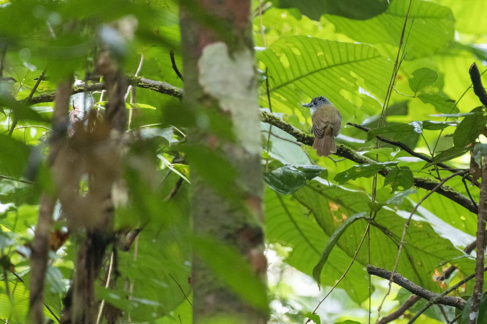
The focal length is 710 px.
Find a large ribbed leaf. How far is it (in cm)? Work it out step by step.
Position in the image: (381, 241)
Endpoints: (266, 212), (470, 260)
Size in the image = sqrt((470 - 266)^2 + (260 - 212)^2) = 210 px
True size ≈ 53.6 cm
Depth = focal length * true size / size in the image = 710 * 53.6 / 210 = 181.2 cm
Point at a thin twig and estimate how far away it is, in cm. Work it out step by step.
Position in the image: (407, 150)
Endpoints: (348, 122), (477, 184)
Size in the image = sqrt((477 - 348)^2 + (184 - 122)^2) = 143 px
True size ≈ 30.5 cm
Depth = focal length * true size / size in the image = 710 * 30.5 / 143 = 151.4 cm
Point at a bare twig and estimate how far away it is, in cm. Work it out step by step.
Position in the image: (365, 160)
Endpoints: (260, 116), (477, 207)
Size in the image = sqrt((477 - 260)^2 + (207 - 116)^2) = 235 px
True size ≈ 53.7 cm
Depth = focal length * true size / size in the image = 710 * 53.7 / 235 = 162.2 cm
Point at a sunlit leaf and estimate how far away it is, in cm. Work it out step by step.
Position in the image: (333, 244)
Endpoints: (312, 277), (363, 212)
Size in the image = sqrt((363 - 312)^2 + (277 - 212)^2) = 83 px
True size ≈ 17.4 cm
Depth = focal length * true size / size in the image = 710 * 17.4 / 83 = 148.8 cm
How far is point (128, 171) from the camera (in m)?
0.879
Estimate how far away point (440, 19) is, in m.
2.163
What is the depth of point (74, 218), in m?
0.920
